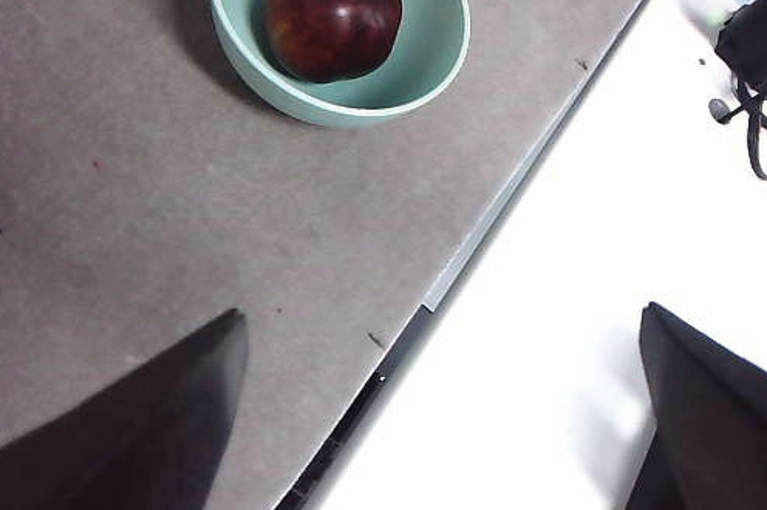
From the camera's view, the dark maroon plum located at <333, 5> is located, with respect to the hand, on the left.
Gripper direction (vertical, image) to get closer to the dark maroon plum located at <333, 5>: up.
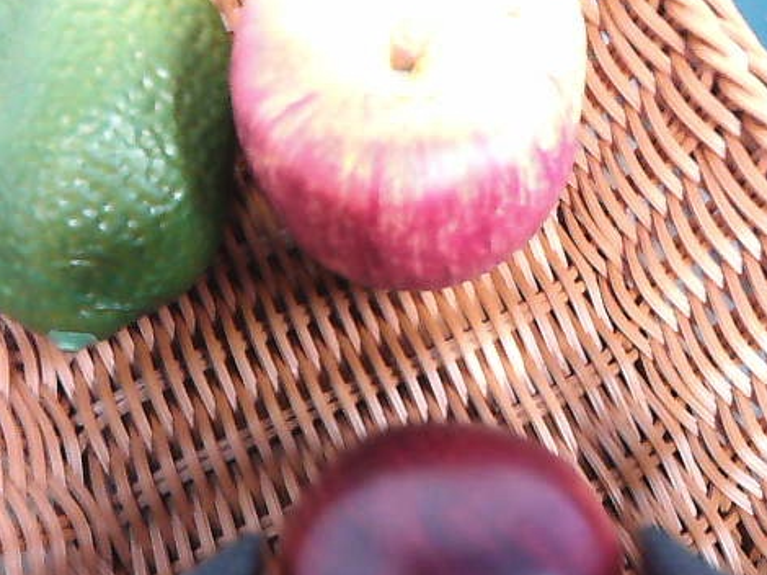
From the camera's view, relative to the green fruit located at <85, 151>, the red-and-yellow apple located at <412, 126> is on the right.
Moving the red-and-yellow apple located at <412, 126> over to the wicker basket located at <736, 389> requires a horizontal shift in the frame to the right.
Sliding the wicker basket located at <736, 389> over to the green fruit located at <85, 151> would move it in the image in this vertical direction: up.
